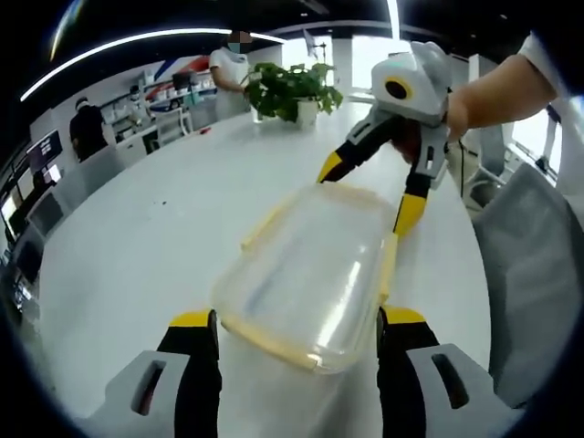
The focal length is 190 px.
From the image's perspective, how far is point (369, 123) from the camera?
0.20 meters

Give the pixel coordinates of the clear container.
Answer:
(306, 283)

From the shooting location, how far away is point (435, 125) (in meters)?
0.14

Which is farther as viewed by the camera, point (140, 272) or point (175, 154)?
point (175, 154)

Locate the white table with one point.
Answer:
(155, 228)

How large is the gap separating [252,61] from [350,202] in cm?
702.4

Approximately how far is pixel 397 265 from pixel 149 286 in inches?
12.68

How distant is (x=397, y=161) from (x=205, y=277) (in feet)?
1.65

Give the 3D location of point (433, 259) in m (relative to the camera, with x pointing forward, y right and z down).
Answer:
(0.209, 0.183, 0.054)

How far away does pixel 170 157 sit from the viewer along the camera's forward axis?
59.6 centimetres

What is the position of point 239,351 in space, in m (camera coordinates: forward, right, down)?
(0.143, -0.053, 0.122)

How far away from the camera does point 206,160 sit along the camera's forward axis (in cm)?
51.0

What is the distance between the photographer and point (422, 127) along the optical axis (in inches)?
5.92

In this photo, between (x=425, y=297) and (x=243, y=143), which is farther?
(x=243, y=143)

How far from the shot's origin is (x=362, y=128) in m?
0.20

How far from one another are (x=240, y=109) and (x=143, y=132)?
1.80 metres

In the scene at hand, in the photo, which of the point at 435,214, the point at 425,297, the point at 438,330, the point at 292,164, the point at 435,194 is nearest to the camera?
the point at 438,330

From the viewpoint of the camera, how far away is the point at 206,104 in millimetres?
2036

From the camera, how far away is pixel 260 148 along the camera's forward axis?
1.766 feet
